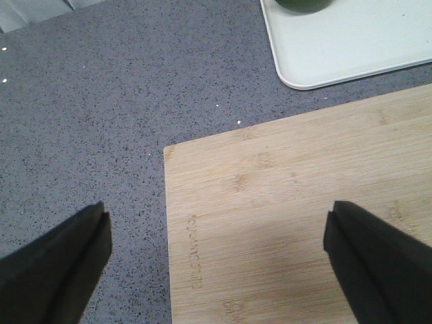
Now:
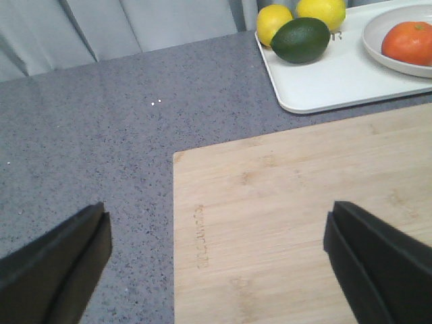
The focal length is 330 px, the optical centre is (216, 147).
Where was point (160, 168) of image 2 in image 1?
[153, 161]
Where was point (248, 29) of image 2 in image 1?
out of view
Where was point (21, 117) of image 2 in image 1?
[4, 91]
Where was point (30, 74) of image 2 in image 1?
[5, 31]
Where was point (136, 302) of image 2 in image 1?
[139, 313]
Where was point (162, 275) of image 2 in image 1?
[161, 286]
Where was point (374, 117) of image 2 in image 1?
[386, 99]
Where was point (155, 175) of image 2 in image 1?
[148, 170]
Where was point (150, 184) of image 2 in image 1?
[143, 181]
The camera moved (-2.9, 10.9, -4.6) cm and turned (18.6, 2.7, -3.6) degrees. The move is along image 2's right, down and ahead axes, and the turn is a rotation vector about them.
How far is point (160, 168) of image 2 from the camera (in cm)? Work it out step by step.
Same point in image 1: (153, 161)
Lens distortion: small
Corrected for the turn = (153, 161) rotated by (-18.6, -2.7, 3.6) degrees = (127, 270)
Disparity in y = 270 − 168 = 102 px
Pixels from centre = 270 − 147 = 123 px
Depth = (focal length × move down − pixels from centre × move ahead) ÷ disparity = (330 × 10.9 − 123 × (-4.6)) ÷ 102 = (3597 − (-565.8)) ÷ 102 = 4162.8 ÷ 102 = 40.8 cm
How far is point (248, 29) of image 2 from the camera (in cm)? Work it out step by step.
Same point in image 1: out of view, so can't triangulate
Estimated depth ≈ 64.0 cm
